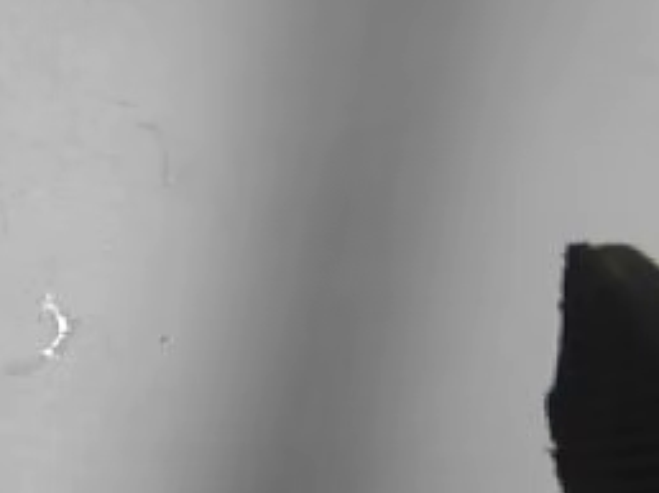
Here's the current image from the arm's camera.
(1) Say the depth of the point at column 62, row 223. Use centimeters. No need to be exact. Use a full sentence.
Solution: The z-distance from the camera to the point at column 62, row 223 is 29 centimetres.
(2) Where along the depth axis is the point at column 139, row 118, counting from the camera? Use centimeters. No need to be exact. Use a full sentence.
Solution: Looking through the camera, the point at column 139, row 118 is about 29 centimetres away.
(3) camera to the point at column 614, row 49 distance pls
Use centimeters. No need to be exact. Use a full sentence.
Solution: The point at column 614, row 49 has a depth from the camera of 29 centimetres.
